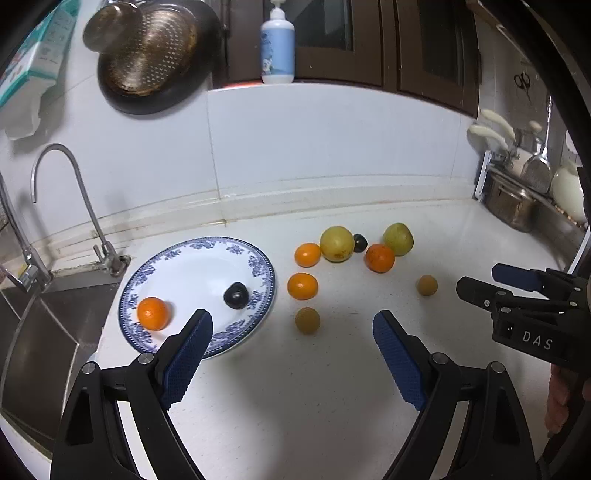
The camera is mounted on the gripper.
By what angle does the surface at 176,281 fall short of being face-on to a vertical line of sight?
1 deg

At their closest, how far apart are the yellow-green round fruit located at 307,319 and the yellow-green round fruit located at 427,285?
13.9cm

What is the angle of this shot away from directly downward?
56 deg

